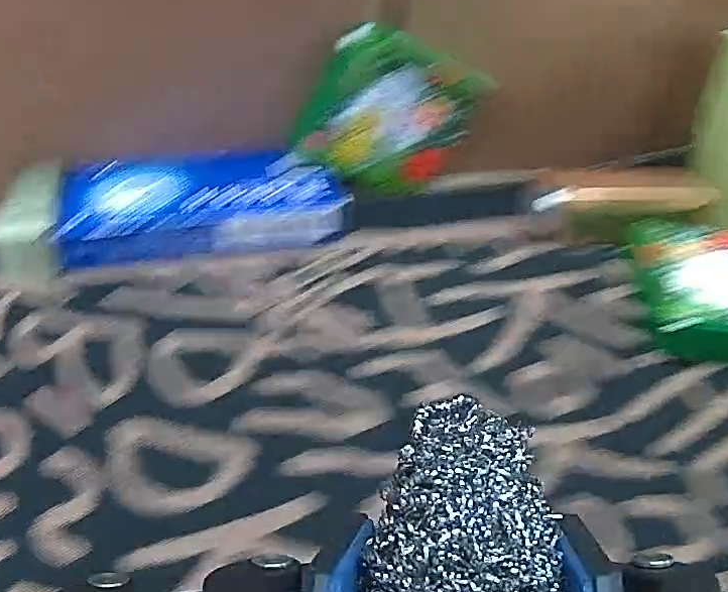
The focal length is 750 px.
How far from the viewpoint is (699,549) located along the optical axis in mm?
187

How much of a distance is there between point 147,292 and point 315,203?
73mm

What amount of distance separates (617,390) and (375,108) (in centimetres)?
14.7

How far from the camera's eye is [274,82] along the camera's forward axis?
0.976 feet

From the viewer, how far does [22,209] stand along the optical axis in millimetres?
261

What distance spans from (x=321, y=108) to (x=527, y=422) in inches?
6.02

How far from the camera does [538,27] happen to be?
310 mm

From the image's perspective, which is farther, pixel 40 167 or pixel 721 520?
pixel 40 167

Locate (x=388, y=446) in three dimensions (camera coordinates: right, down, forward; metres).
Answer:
(0.007, 0.043, 0.211)

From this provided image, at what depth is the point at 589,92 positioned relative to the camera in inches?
13.29

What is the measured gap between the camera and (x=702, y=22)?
1.070ft

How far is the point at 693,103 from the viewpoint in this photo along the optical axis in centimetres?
35.6

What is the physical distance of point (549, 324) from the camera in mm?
260

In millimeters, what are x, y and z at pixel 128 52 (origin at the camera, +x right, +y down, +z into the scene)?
(-93, -94, 272)

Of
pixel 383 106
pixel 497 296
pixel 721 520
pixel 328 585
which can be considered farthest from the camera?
pixel 383 106

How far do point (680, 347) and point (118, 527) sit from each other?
0.194 m

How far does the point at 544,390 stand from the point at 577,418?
0.048 ft

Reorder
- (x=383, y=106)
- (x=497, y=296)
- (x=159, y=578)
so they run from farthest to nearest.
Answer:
(x=383, y=106)
(x=497, y=296)
(x=159, y=578)

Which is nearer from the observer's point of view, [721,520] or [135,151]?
[721,520]

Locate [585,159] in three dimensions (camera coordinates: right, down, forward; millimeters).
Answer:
(110, -70, 361)

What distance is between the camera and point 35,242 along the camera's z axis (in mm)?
251

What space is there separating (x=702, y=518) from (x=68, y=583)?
176 millimetres
